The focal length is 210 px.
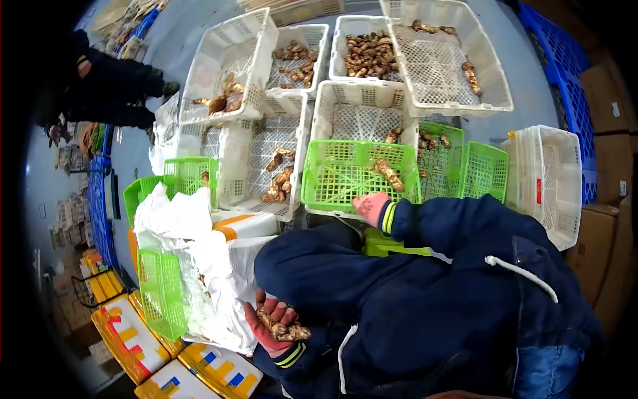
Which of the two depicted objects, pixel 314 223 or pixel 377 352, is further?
pixel 314 223

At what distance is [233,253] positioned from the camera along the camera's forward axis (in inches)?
17.57

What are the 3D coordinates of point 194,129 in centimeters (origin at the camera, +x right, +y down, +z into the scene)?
(-75.0, -37.6, 86.4)

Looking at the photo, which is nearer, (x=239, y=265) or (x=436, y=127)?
(x=239, y=265)

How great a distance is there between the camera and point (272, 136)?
85.2 centimetres

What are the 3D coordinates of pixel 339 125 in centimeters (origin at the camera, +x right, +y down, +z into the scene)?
(2.1, -30.6, 80.3)

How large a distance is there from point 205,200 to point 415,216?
518 millimetres

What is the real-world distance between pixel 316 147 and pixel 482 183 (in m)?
0.714

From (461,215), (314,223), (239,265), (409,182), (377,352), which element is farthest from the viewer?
(314,223)

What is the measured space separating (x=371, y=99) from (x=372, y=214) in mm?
501

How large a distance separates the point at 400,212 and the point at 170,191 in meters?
0.980

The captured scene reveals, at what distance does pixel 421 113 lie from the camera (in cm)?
57.2

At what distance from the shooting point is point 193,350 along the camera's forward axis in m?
0.636

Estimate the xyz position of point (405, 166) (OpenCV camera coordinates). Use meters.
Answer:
(0.247, -0.115, 0.680)

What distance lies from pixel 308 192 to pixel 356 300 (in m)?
0.385

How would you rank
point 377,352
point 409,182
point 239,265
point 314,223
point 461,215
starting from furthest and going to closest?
point 314,223
point 409,182
point 239,265
point 461,215
point 377,352

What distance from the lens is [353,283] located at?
1.248ft

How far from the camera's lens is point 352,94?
0.708 m

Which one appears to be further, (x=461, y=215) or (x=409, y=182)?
(x=409, y=182)

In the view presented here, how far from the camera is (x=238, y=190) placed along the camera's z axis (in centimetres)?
86.6

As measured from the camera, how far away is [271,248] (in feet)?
1.403

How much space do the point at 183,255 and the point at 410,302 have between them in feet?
2.349

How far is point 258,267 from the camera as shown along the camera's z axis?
41.2 cm
